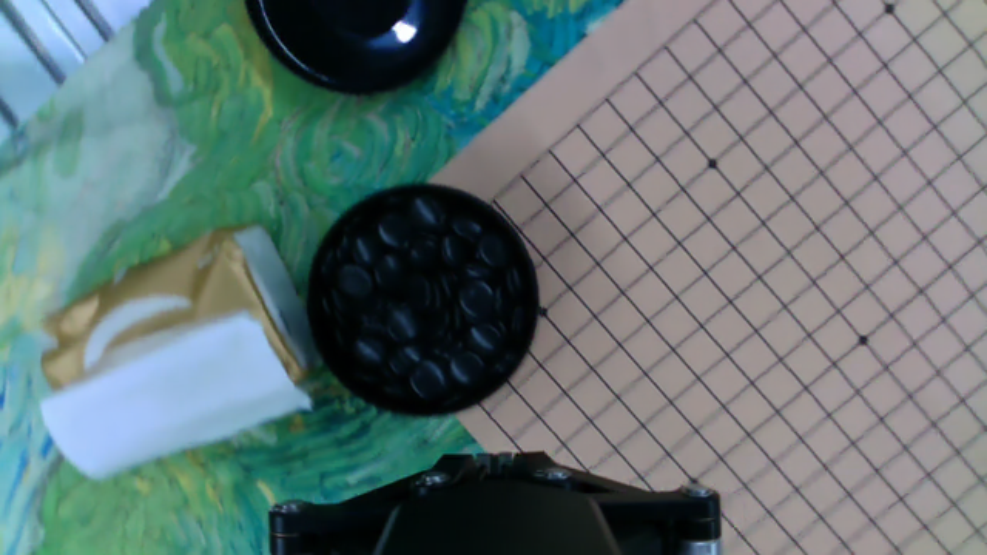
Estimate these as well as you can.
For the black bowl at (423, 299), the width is 5 inches.
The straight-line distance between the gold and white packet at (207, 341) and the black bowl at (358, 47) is 8 inches.
